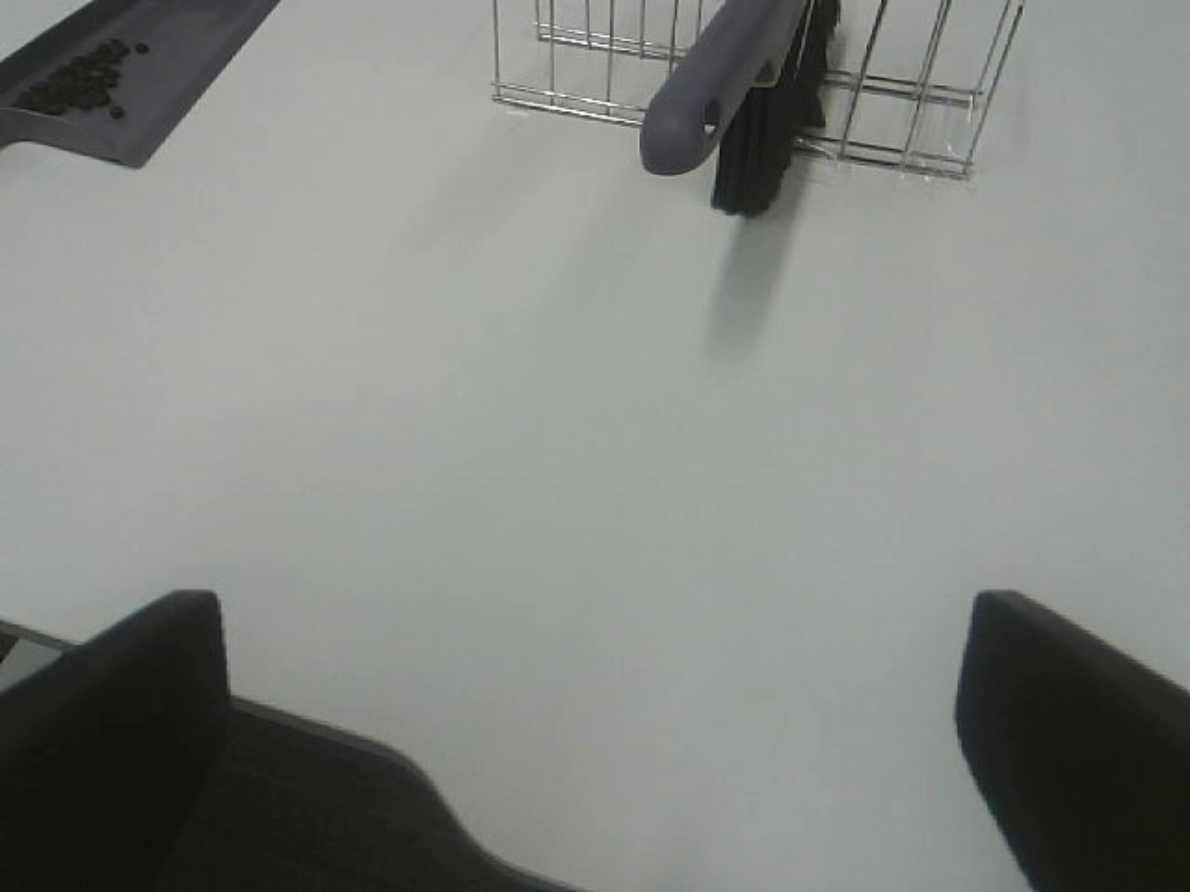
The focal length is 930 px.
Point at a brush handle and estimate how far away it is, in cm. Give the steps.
Location: (740, 47)
Opposite edges: (687, 55), (744, 97)
Apparent size = √((744 - 687)² + (97 - 55)²) = 71 px
Physical size ≈ 3.1 cm
Distance = focal length × physical size / apparent size = 930 × 3.1 / 71 = 40.6 cm
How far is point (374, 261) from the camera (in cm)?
51.0
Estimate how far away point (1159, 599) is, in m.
0.387
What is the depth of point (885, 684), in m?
0.363
